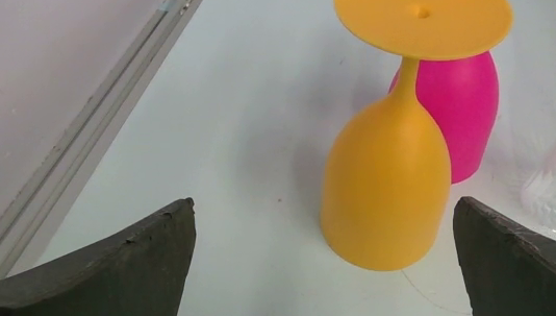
camera range gap point [316, 82] over point [527, 259]: 12.4 inches
distance from camera to point [339, 191]: 10.1 inches
range point [207, 23] to point [316, 82]: 5.7 inches
